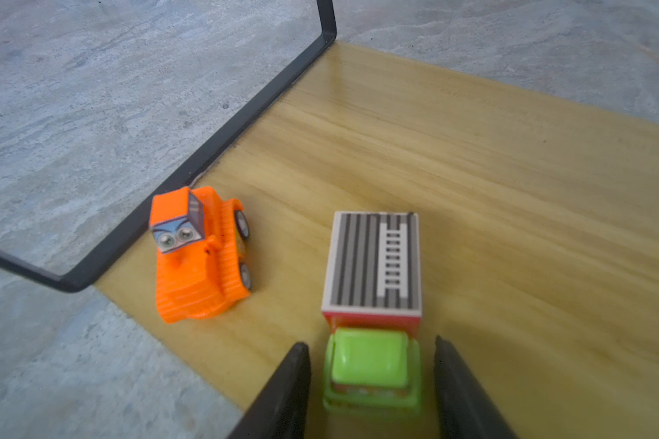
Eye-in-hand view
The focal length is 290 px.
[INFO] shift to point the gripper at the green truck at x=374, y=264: Right 0.00 m, up 0.03 m
